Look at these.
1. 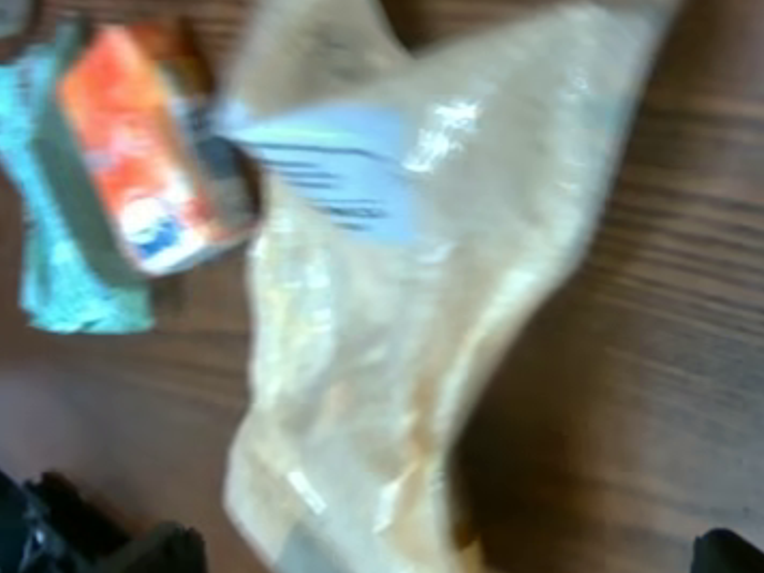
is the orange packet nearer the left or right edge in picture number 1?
Left.
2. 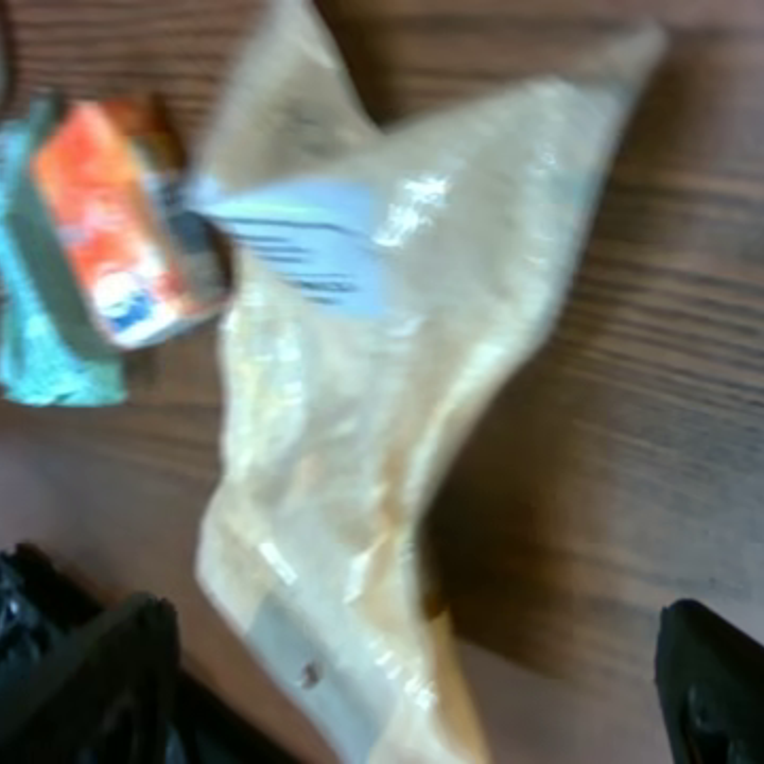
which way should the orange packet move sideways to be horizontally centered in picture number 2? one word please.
Right.
